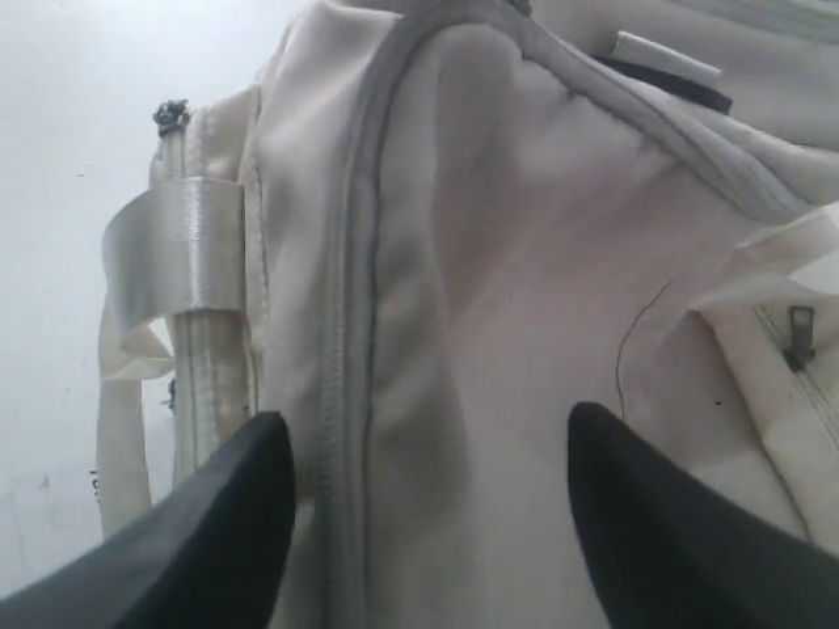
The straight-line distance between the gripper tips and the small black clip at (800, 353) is 283 millimeters.
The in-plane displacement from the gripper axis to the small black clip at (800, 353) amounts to 194 millimeters right and 72 millimeters down.
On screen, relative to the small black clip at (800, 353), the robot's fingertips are lower.
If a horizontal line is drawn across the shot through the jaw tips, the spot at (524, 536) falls below it.
